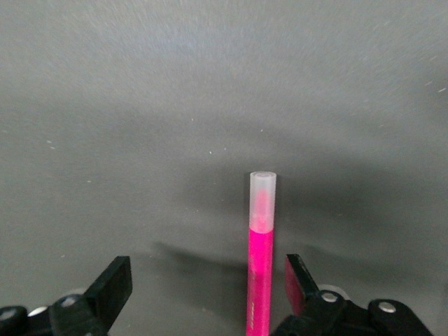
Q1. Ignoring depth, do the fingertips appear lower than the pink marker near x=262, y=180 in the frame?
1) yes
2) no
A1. 1

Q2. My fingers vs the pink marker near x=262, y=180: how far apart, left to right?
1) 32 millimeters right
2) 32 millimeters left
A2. 1

